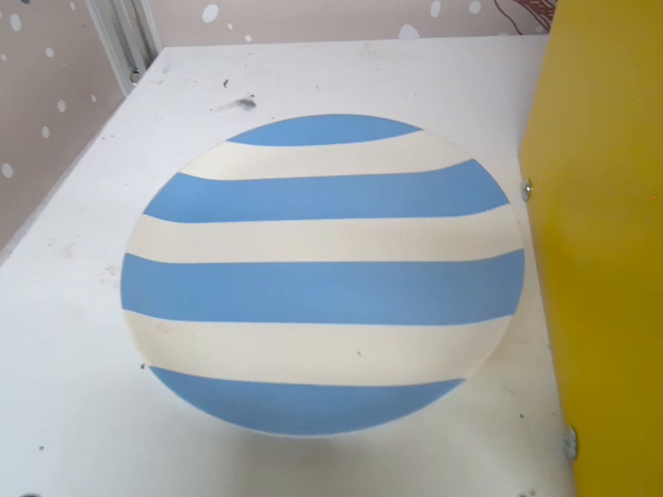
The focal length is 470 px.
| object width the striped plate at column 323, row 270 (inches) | 7.7 |
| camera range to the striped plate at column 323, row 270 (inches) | 9.4 |
